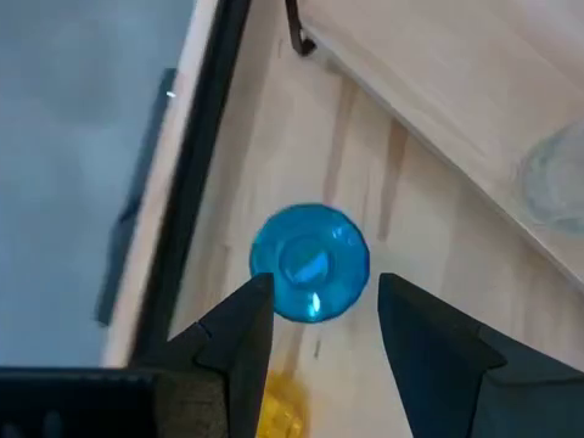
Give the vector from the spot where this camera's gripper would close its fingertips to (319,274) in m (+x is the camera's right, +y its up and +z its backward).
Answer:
(0.002, -0.006, -0.079)

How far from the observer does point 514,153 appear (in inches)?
9.31

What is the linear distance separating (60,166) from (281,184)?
1.178 metres

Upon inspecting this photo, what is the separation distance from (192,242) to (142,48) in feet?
3.816

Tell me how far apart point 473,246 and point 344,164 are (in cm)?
10.8

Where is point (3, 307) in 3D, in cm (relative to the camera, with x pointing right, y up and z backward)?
(-88.0, -26.9, -119.4)

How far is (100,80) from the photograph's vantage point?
1239 mm

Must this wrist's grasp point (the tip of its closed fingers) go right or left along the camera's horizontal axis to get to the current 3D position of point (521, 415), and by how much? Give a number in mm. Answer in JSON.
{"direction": "right", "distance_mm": 19}

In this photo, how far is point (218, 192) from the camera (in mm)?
296

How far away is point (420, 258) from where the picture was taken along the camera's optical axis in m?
0.279

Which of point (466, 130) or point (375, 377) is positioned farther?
point (375, 377)

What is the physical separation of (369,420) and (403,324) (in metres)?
0.220

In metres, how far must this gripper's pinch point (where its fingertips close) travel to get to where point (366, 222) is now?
0.181

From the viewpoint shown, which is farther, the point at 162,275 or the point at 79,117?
the point at 79,117

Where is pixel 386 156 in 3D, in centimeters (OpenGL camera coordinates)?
(6.9, 4.6, -28.8)

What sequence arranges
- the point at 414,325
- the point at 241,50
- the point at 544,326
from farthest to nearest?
the point at 241,50
the point at 544,326
the point at 414,325

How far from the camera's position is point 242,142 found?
29.9 cm

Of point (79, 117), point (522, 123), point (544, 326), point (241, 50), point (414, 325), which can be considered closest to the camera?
point (414, 325)

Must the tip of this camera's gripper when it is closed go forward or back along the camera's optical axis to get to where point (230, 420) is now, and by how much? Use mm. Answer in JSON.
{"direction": "back", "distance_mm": 50}

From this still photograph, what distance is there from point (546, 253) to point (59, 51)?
1474 millimetres

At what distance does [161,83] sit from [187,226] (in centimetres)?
107.5

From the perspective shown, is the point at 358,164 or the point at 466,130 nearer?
the point at 466,130

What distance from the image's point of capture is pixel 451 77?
0.245 m

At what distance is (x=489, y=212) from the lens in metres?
0.278

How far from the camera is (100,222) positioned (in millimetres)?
1193

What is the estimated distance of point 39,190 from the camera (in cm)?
121.9

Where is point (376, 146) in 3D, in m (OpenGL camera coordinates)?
(0.062, 0.053, -0.290)
